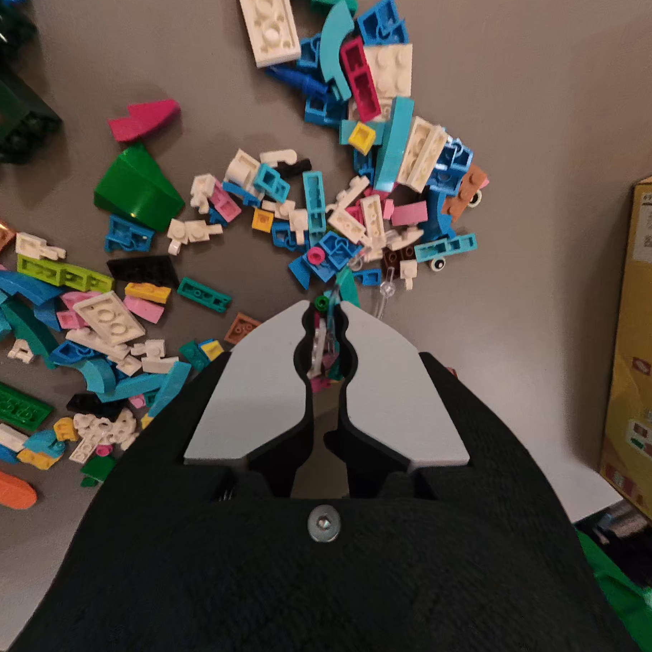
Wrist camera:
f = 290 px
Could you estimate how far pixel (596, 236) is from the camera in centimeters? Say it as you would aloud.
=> Sixteen centimetres
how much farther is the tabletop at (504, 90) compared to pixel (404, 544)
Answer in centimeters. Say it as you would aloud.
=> Eight centimetres
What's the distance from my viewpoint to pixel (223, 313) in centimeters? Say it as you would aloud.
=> Fourteen centimetres
